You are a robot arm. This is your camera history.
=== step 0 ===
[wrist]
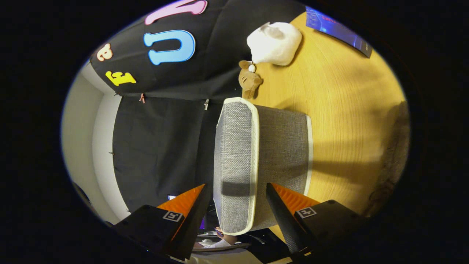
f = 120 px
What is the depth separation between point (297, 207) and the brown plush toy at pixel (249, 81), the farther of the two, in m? Just about 0.368 m.
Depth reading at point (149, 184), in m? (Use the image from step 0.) 0.941 m from the camera.
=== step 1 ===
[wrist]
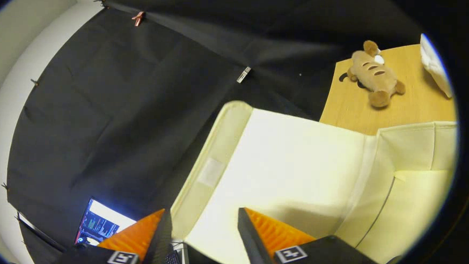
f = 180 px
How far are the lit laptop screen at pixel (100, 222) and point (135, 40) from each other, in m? They're about 1.147 m apart.
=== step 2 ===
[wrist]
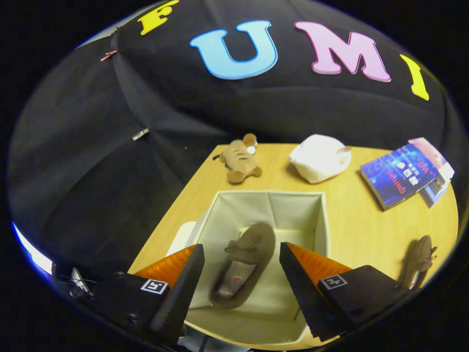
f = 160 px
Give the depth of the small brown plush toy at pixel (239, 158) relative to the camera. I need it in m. It's roughly 0.532 m from the lens.
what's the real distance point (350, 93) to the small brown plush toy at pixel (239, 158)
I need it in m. It comes to 0.526 m.
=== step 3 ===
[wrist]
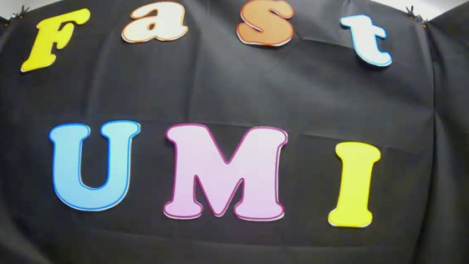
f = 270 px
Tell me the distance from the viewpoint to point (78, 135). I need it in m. It's 0.831 m away.
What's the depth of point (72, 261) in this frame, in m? I'd estimate 0.738 m.
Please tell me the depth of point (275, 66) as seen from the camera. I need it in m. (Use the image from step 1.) Approximately 0.799 m.
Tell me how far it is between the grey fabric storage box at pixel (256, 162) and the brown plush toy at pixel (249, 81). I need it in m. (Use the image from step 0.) Around 0.427 m, point to point.
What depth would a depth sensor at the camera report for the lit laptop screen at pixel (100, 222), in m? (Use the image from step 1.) Maybe 0.507 m.
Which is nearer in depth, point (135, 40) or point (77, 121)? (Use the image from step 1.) Going with point (77, 121).
